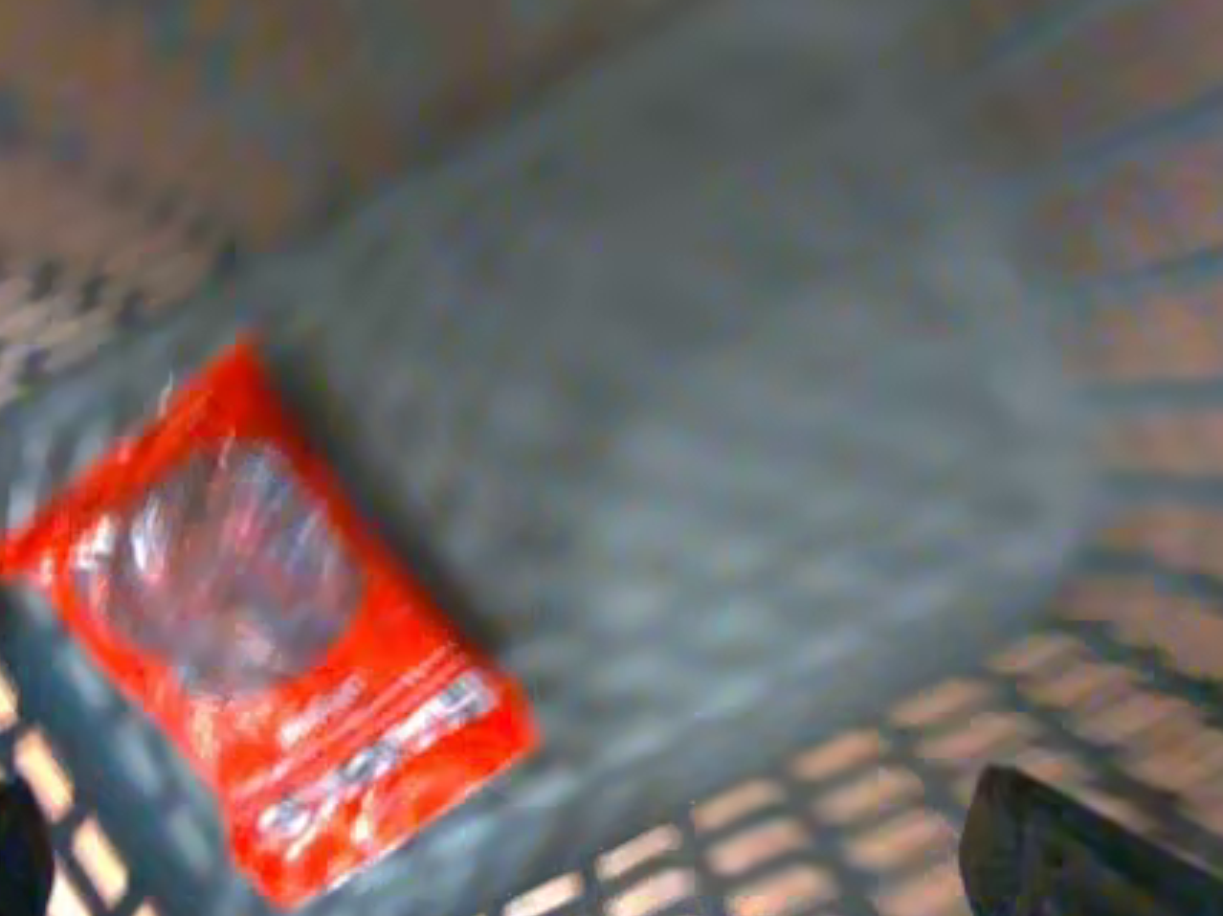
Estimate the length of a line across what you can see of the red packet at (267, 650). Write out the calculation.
Actual size ≈ 16.2 cm
Opposite edges: (114, 451), (412, 838)
Size in pixels = √((412 − 114)² + (838 − 451)²) = 488 px
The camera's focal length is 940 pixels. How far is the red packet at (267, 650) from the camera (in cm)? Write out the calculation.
Depth = focal length × actual size ÷ size in pixels = 940 × 16.2 ÷ 488 = 31.2 cm
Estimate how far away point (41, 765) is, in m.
0.319
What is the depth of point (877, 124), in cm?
28.5
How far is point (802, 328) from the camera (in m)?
0.300
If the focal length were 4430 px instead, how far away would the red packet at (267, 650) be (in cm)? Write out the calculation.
Depth = focal length × actual size ÷ size in pixels = 4430 × 16.2 ÷ 488 = 147.1 cm
